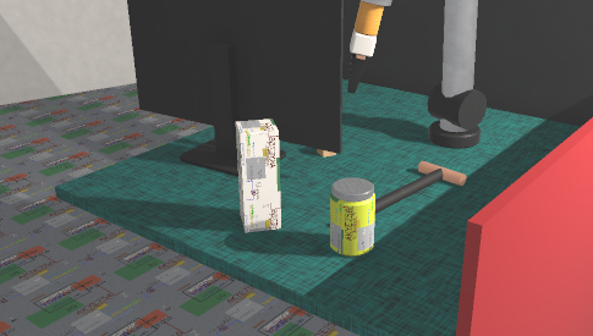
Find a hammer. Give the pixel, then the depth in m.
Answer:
(419, 185), 1.447 m

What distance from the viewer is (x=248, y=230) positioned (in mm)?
1303

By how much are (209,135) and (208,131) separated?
0.029m

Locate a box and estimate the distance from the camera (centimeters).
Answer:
[258,175], 126.2 centimeters

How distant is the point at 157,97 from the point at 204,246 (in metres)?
0.591

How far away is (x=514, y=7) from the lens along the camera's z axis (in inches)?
72.24

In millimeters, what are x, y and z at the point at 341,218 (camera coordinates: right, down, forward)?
(79, 88, 1187)

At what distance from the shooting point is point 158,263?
2.620 meters

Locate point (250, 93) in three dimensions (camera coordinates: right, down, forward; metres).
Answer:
(-0.106, -0.169, 1.549)

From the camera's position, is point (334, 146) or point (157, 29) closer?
point (334, 146)

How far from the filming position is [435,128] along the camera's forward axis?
1718 millimetres

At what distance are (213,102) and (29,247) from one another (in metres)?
1.538

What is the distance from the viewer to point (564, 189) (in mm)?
1094

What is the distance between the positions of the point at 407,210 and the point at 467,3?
1.725 feet

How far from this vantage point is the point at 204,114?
1.649 meters

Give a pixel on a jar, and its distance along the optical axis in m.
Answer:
(352, 216), 1.179 m

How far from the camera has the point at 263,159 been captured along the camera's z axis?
1.252 meters

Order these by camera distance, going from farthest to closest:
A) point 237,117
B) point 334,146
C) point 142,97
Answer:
point 142,97, point 237,117, point 334,146

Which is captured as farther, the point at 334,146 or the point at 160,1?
the point at 160,1

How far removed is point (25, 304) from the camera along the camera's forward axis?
237.7cm

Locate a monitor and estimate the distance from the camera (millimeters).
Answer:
(239,53), 1527 millimeters
